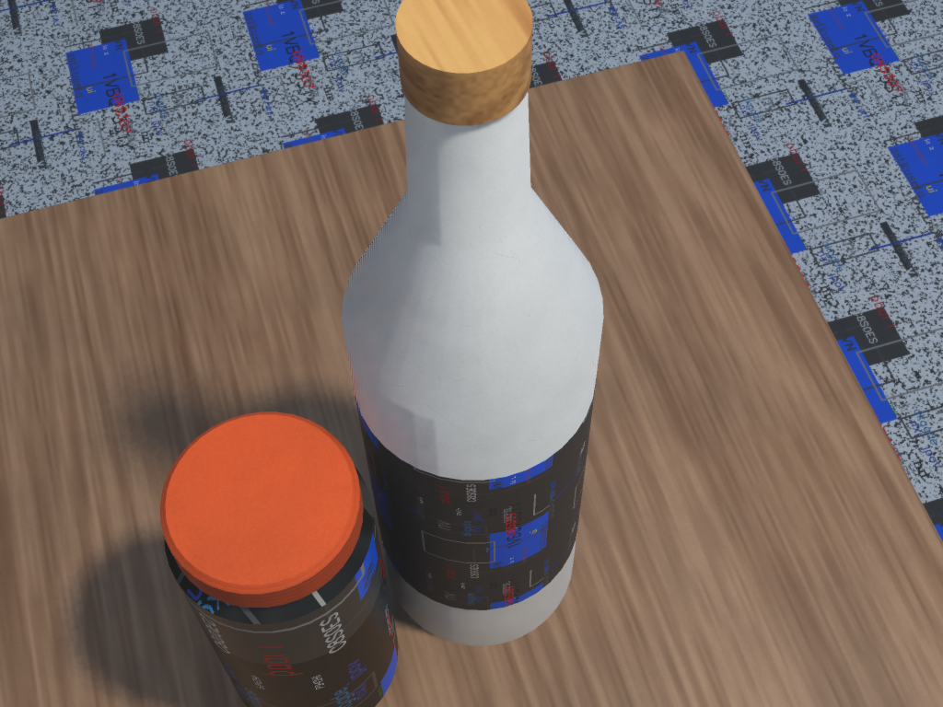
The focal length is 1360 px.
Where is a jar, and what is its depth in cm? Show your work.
Pixel: (282, 562)
Endpoints: (179, 585), (380, 547)
Size in the image = sqrt((380 - 179)^2 + (585 - 547)^2) = 205 px
Actual size ≈ 6.3 cm
Distance = focal length * actual size / size in the image = 1360 * 6.3 / 205 = 41.8 cm
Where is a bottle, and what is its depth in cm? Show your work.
Pixel: (473, 341)
Endpoints: (343, 322), (602, 322)
Size in the image = 602 - 343 = 259 px
Actual size ≈ 7.4 cm
Distance = focal length * actual size / size in the image = 1360 * 7.4 / 259 = 38.9 cm
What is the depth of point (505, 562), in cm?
46.4
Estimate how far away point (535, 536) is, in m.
0.456
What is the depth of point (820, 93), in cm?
166.4
